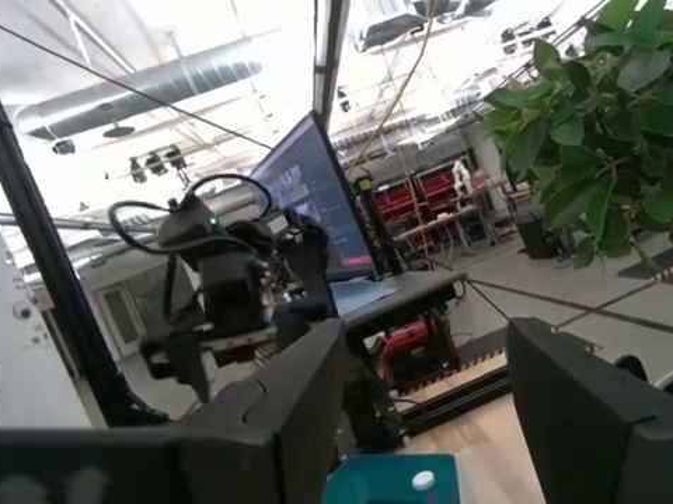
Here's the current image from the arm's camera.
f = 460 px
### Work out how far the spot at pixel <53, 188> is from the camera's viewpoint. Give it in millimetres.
4757 millimetres

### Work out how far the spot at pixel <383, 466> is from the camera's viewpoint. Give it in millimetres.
635 millimetres

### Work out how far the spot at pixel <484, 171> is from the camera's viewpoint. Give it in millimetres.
5519 millimetres

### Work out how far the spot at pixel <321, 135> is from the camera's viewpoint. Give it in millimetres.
1123 millimetres

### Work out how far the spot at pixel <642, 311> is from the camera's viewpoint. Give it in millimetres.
3049 millimetres

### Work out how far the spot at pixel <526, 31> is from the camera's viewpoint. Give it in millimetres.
4985 millimetres

